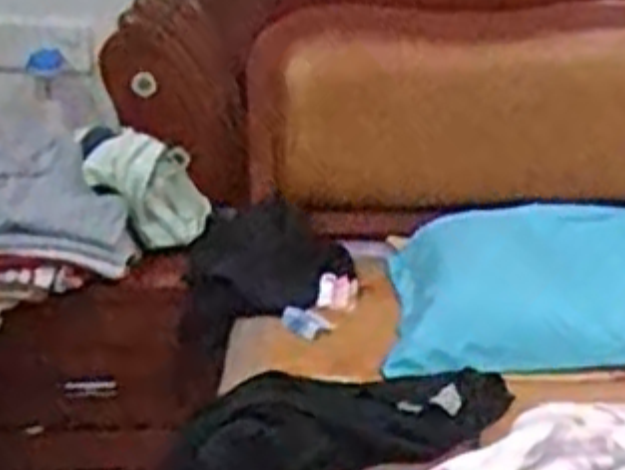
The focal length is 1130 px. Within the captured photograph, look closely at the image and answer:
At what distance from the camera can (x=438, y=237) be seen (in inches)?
66.55

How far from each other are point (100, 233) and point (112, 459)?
1.194 feet

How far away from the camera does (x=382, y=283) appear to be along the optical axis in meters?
1.717

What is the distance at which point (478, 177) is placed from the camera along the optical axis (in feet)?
6.262

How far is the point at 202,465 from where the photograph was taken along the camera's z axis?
1.424m

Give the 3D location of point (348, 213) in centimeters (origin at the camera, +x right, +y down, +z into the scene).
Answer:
(6.1, -3.6, 186.4)

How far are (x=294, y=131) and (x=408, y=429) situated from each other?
0.634 meters

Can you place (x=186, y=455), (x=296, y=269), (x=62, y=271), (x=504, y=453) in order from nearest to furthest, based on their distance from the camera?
1. (x=504, y=453)
2. (x=186, y=455)
3. (x=62, y=271)
4. (x=296, y=269)

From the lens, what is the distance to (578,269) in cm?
161.5

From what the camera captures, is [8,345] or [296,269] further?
[296,269]

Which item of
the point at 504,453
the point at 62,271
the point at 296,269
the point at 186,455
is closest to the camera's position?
the point at 504,453

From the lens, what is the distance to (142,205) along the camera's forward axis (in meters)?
1.674

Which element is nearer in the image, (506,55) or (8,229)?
(8,229)

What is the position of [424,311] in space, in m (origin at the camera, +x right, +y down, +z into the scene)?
(0.155, 0.105, 1.553)

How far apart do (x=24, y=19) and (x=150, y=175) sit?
0.349 metres

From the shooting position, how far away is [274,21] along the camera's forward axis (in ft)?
5.892

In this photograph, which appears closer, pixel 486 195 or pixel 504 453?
pixel 504 453

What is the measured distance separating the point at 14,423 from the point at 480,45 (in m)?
0.943

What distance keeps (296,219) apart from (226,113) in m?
0.243

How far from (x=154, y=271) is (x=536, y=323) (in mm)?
567

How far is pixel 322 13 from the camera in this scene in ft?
5.926

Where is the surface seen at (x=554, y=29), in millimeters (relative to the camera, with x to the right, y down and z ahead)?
(406, -347, 1873)

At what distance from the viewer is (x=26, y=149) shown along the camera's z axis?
67.85 inches
